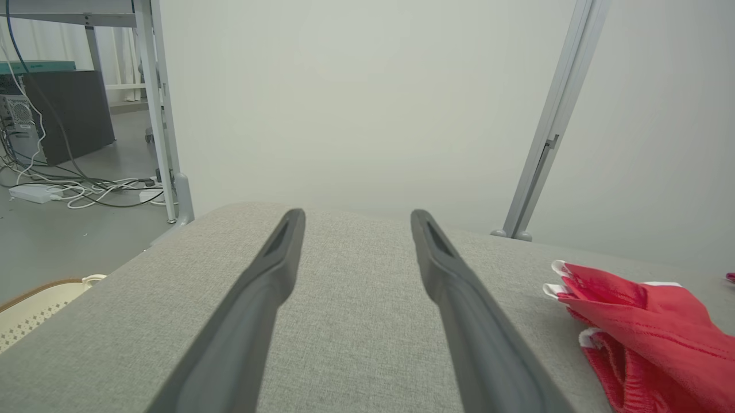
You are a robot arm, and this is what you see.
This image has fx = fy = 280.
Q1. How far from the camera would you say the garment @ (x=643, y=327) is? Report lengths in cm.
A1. 19.9 cm

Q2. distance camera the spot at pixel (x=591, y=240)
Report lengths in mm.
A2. 743 mm

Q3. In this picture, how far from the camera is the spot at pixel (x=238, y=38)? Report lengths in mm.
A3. 699 mm

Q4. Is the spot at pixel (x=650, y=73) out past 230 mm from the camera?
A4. yep

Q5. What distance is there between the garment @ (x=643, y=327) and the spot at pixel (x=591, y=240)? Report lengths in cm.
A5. 67.3 cm

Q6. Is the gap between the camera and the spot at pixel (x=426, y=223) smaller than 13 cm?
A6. yep

